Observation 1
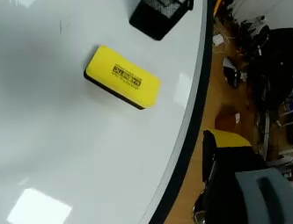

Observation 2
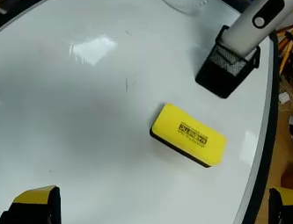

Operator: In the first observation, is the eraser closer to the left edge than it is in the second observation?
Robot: yes
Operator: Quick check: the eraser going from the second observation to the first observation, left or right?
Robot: left
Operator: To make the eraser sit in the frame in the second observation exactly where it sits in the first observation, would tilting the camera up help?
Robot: no
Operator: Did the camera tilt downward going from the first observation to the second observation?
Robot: no
